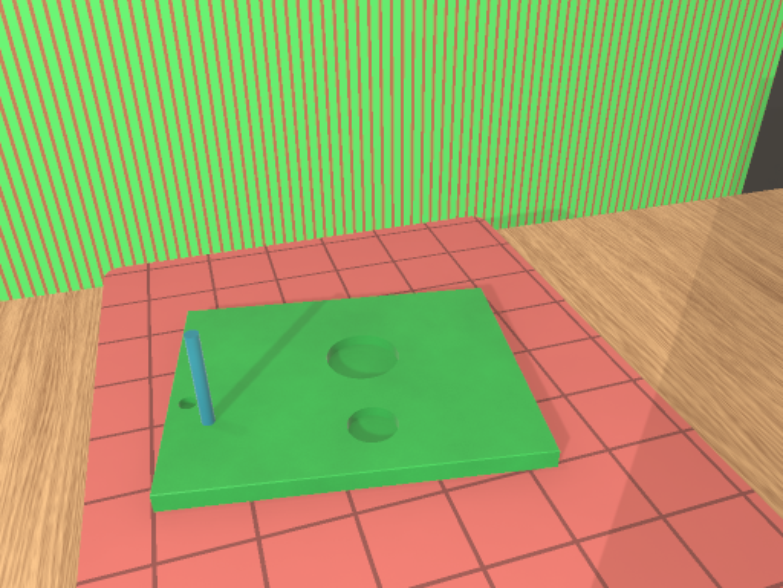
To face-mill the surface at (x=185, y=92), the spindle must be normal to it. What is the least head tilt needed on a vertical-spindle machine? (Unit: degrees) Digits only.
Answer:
90
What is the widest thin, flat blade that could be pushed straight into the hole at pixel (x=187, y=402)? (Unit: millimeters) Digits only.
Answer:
10
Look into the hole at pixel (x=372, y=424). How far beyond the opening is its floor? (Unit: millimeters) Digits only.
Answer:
6
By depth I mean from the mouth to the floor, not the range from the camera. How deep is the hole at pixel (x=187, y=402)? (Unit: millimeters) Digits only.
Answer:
4
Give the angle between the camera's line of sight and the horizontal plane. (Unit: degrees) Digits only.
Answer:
32
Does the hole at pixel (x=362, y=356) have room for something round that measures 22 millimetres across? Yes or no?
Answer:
Yes
